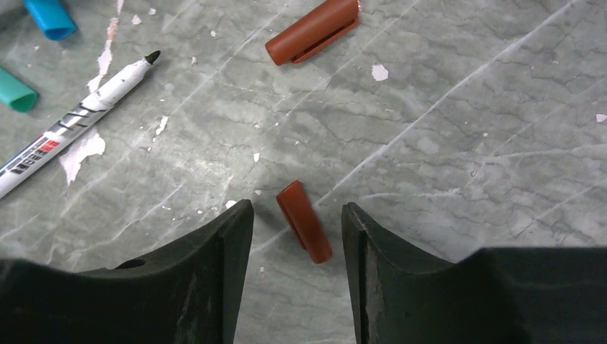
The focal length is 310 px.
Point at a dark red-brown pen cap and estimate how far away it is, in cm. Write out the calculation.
Position in the image: (291, 198)
Endpoints: (286, 187), (323, 261)
Span in pixels = √((323 - 286)² + (261 - 187)²) = 83 px
Physical span ≈ 4.1 cm
Depth = focal length · physical span / span in pixels = 310 · 4.1 / 83 = 15.3 cm
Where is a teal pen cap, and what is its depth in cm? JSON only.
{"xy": [18, 96], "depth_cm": 14.4}
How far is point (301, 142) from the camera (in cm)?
14.7
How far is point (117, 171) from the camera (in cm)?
15.8
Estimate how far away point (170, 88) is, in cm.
14.5
